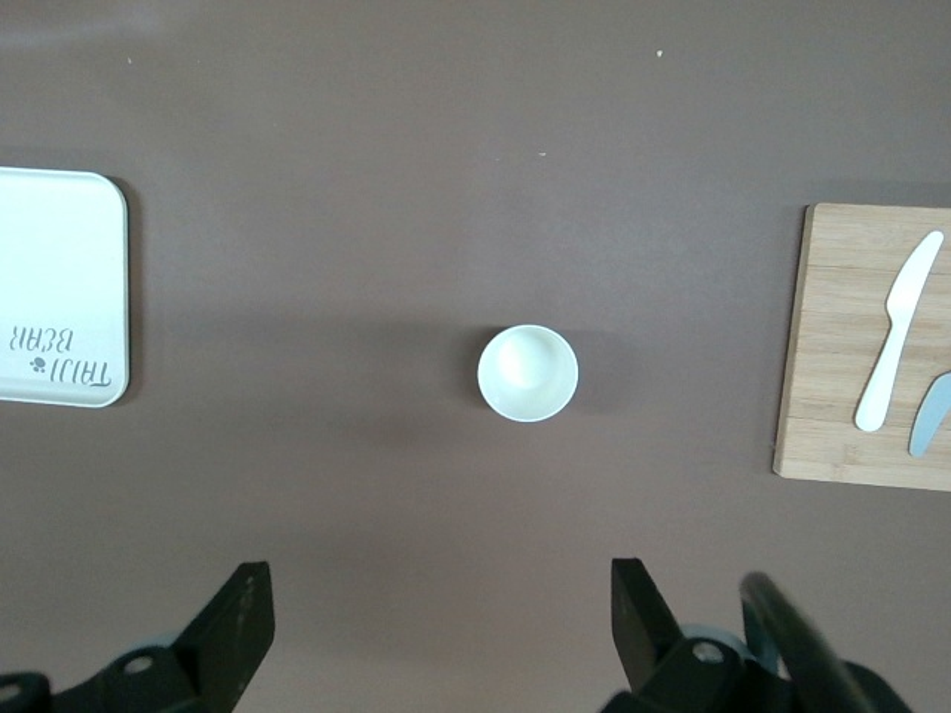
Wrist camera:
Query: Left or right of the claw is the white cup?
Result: right
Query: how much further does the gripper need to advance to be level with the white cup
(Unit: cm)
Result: 35.7 cm
